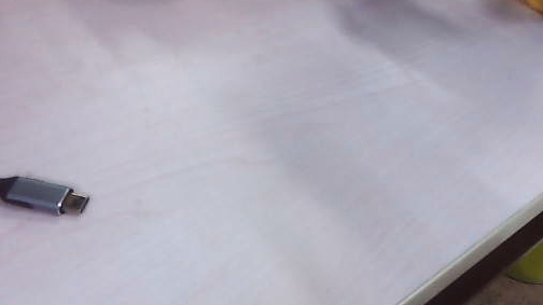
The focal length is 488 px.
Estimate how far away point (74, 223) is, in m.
0.185
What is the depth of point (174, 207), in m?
0.192
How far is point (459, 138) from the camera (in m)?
0.224
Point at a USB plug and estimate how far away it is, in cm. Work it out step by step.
Location: (45, 196)
Opposite edges: (22, 207), (29, 178)
Size in pixels = √((29 − 22)² + (207 − 178)²) = 30 px
Real size ≈ 1.2 cm
Depth = focal length × real size ÷ size in pixels = 488 × 1.2 ÷ 30 = 19.5 cm
